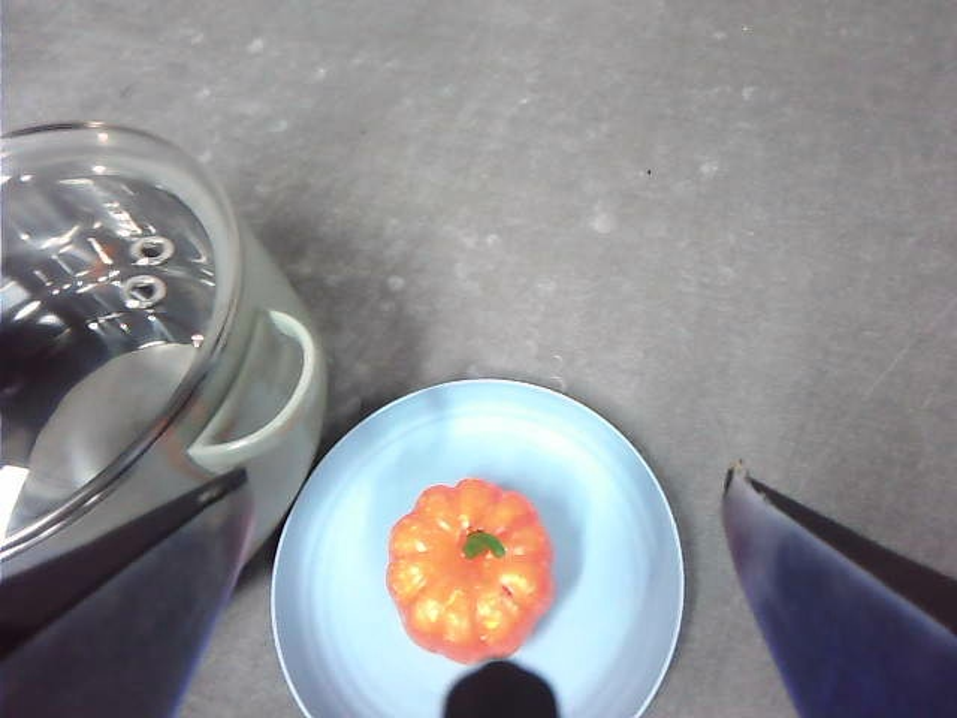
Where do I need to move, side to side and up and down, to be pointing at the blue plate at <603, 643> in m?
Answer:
Right by 0.055 metres / down by 0.174 metres.
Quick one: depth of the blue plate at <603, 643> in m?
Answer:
0.325 metres.
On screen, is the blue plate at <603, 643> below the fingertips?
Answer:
Yes.
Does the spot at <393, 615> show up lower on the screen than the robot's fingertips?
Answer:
Yes.
